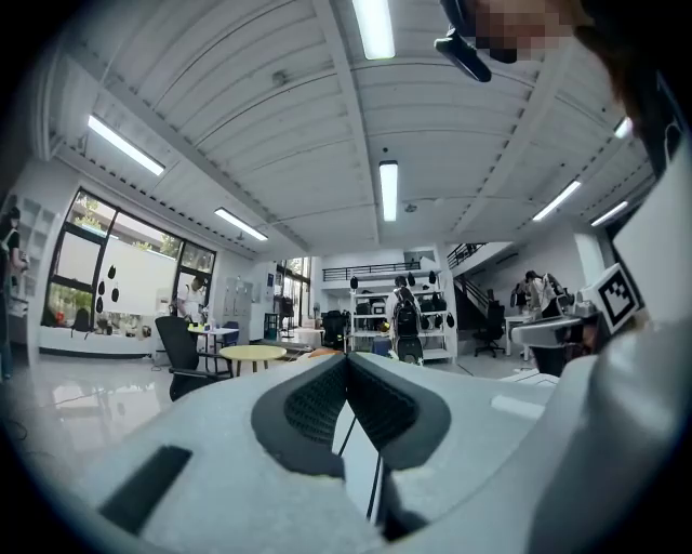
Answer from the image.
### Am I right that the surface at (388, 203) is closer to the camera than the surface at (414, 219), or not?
Yes.

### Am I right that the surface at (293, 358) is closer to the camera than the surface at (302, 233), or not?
Yes.

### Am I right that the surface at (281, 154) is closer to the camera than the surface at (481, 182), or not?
Yes.

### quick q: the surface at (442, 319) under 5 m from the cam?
Yes.

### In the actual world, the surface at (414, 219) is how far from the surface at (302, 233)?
2.52 m.

